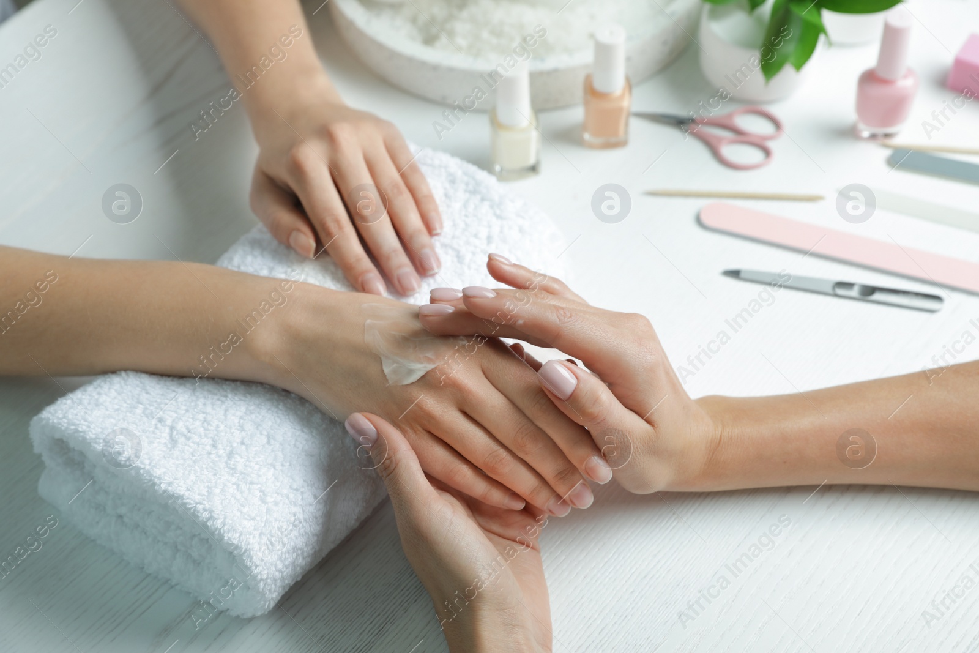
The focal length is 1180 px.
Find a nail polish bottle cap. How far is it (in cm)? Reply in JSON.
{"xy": [895, 44], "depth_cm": 67.5}
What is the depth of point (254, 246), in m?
0.62
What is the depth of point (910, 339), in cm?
62.4
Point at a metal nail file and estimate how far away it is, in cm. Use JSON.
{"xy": [844, 290], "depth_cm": 64.1}
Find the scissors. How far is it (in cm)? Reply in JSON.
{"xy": [724, 140], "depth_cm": 71.6}
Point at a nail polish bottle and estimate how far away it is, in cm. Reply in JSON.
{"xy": [888, 81], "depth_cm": 69.2}
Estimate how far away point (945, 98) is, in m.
0.73
